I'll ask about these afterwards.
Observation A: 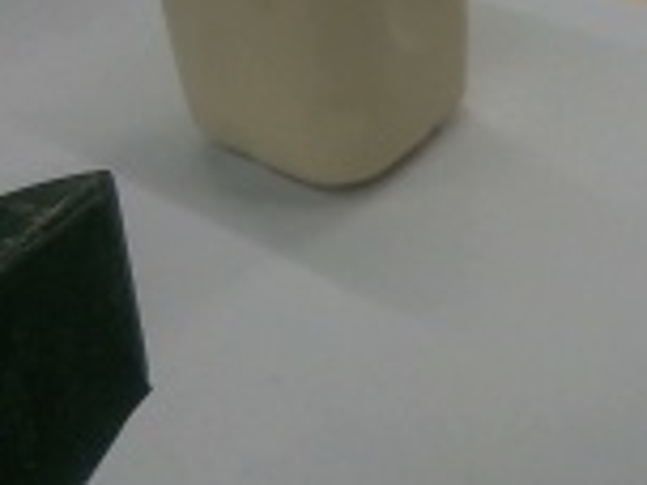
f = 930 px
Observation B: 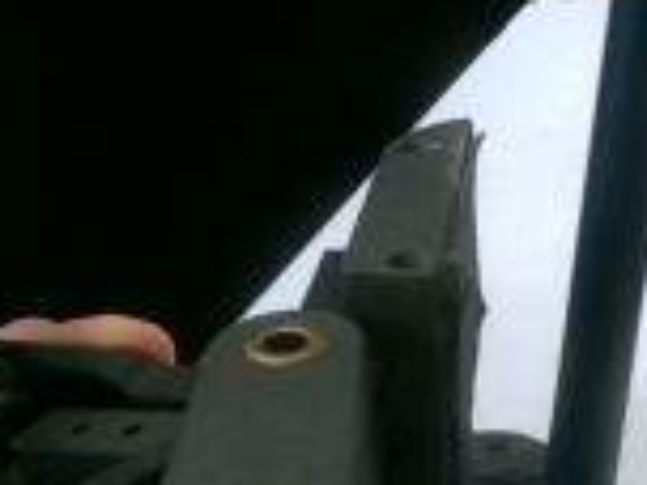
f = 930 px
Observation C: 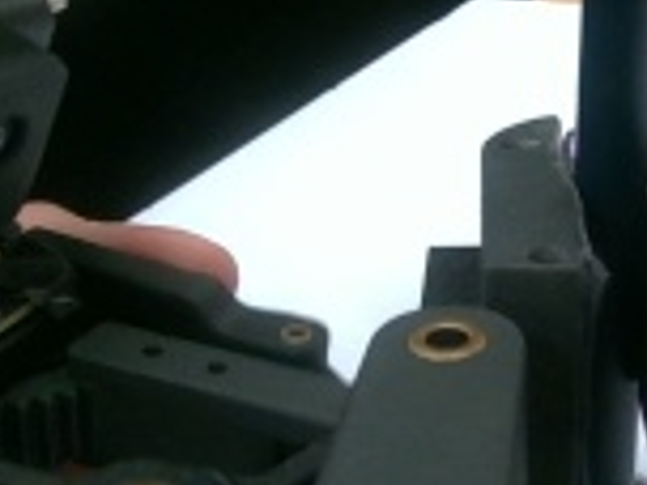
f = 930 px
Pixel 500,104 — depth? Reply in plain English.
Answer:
The estimated depth of pixel 500,104 from the camera is 45.2 cm.
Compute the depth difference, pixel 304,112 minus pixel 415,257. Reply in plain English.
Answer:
Pixel 304,112 sits deeper in the scene than pixel 415,257, by 14.6 cm.
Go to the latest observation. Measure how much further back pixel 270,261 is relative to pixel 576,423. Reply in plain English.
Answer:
The extra depth of pixel 270,261 over pixel 576,423 is 32.9 cm.
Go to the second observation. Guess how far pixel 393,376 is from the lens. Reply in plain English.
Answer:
The z-distance from the camera to pixel 393,376 is 7.7 cm.
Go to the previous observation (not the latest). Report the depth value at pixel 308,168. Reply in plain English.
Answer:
The estimated depth of pixel 308,168 from the camera is 127.7 cm.
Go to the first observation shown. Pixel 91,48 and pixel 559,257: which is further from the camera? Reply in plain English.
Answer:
Of the pair pixel 91,48 and pixel 559,257, the one farther out is pixel 91,48.
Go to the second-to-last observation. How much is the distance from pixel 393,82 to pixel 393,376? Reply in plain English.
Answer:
The 3D distance between pixel 393,82 and pixel 393,376 comes to 127.5 cm.
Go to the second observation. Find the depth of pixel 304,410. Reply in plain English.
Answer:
The camera is separated from pixel 304,410 by 6.6 cm.
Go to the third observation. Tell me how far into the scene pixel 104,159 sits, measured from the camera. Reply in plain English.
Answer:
Pixel 104,159 is at a depth of 120.7 cm.
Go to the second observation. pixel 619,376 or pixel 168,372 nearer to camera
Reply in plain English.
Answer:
Of pixel 619,376 and pixel 168,372, the shallower in depth is pixel 619,376.
